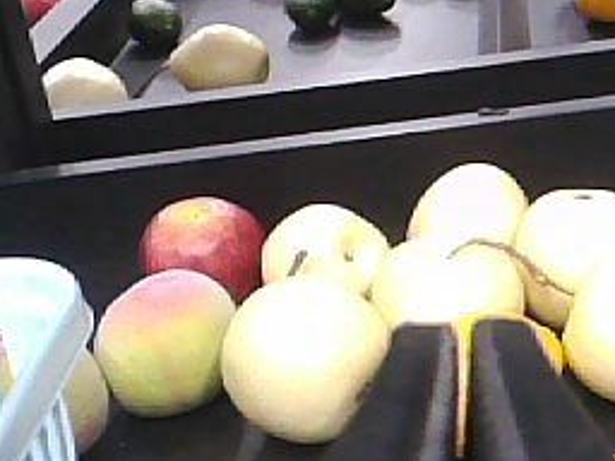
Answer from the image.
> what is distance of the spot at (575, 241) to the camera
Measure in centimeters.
About 64.0 cm
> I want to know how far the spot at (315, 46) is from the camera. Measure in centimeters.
About 123.9 cm
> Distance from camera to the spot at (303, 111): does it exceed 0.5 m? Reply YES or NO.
YES
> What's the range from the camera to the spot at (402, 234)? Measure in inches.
About 33.0 in
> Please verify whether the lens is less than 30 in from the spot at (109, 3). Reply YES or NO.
NO
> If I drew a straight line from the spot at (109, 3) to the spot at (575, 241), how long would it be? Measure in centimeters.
About 83.2 cm
